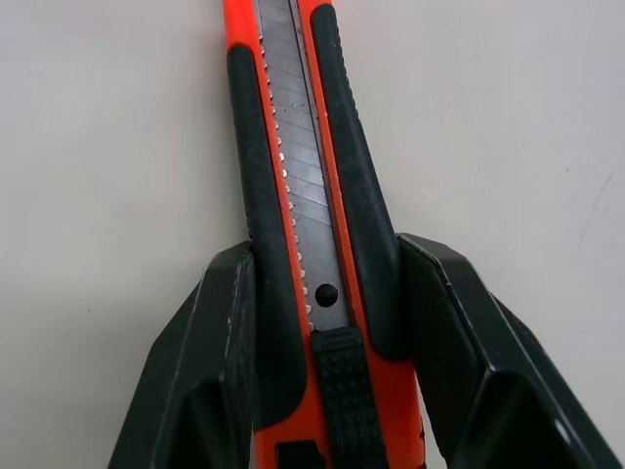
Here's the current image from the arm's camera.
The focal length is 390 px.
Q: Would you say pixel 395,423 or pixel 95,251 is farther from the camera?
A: pixel 95,251
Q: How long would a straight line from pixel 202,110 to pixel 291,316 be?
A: 6.7cm
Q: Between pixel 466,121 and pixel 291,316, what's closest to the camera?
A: pixel 291,316
